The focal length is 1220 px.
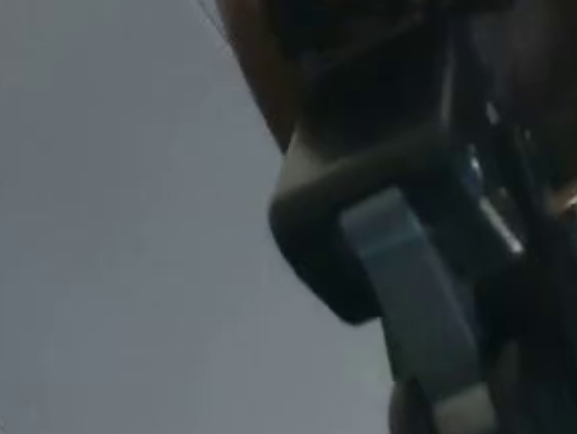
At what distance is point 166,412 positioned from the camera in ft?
3.890

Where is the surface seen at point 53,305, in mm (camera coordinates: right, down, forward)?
(-226, 86, 1194)

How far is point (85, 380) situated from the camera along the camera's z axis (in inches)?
47.02

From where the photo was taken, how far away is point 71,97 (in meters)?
1.180

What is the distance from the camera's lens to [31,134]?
1187 mm

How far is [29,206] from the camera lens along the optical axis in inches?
46.90

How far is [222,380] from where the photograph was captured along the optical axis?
1.177 meters

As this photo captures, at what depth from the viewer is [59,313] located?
1.194m

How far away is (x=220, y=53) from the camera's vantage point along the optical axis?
1.165m

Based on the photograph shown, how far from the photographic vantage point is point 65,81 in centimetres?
118.0
